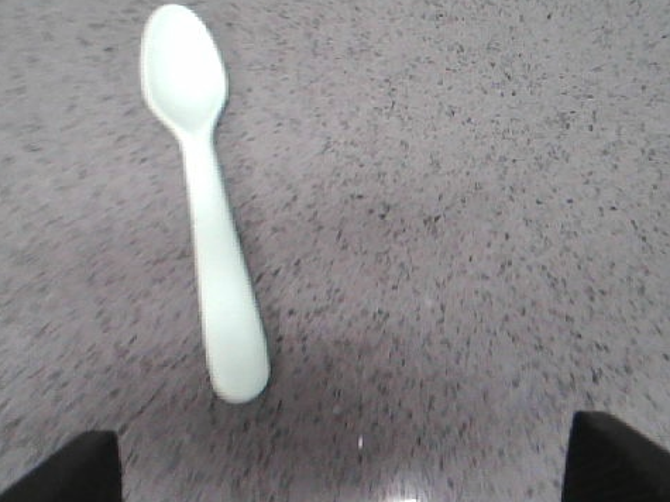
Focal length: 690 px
Question: How far is the spoon displaced sideways from the gripper fingers?
a: left: 6.0 centimeters
b: right: 6.0 centimeters
Answer: a

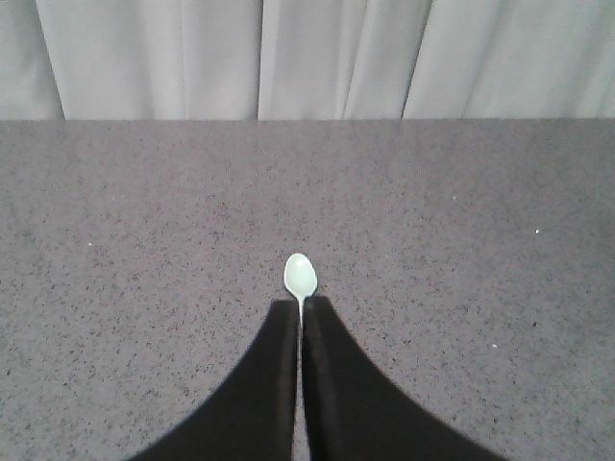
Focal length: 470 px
Question: How far is the spoon displaced sideways from the gripper fingers?
Answer: right: 0.9 centimeters

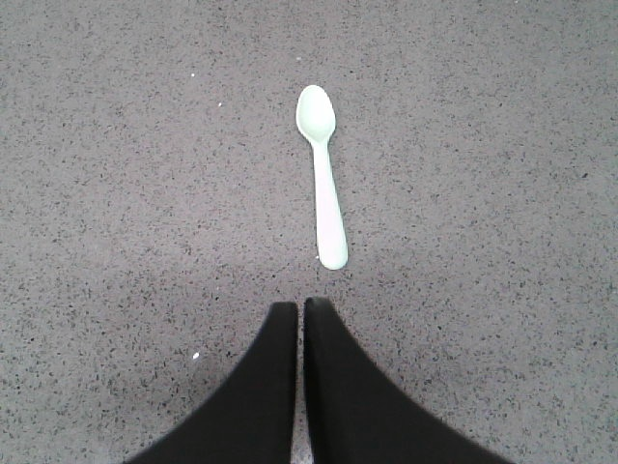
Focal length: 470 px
Question: How far is the spoon displaced sideways from the gripper fingers?
Answer: right: 1.9 centimeters

